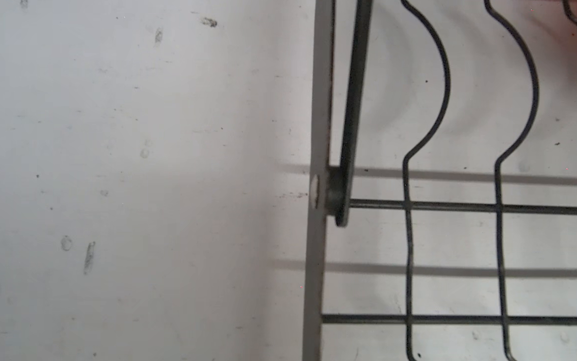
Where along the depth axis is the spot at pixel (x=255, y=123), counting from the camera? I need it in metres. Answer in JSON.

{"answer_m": 0.151}

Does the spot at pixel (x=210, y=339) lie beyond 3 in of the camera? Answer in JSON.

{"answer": true}

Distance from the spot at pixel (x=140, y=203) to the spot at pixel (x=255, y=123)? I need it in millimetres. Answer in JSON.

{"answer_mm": 58}

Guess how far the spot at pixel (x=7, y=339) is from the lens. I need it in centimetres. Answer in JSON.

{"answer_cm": 12.8}

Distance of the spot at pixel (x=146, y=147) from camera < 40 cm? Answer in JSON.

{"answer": true}

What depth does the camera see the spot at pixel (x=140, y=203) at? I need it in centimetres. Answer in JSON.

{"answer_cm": 14.2}

